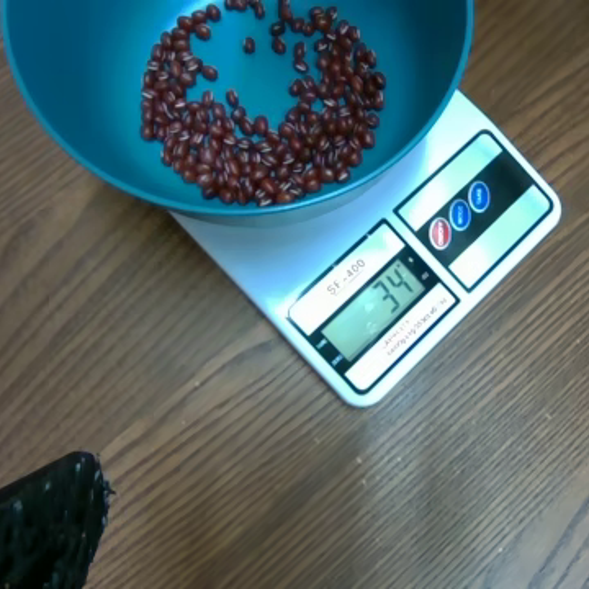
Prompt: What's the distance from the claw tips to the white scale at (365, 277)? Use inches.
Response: Roughly 6.6 in.

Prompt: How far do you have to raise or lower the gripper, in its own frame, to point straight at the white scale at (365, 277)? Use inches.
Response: Shift 1.3 in down.

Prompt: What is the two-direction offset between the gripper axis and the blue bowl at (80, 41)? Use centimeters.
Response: The gripper should go 11.6 cm left and 7.1 cm up.

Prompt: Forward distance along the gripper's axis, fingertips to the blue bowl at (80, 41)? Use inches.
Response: The blue bowl at (80, 41): 6.6 in.

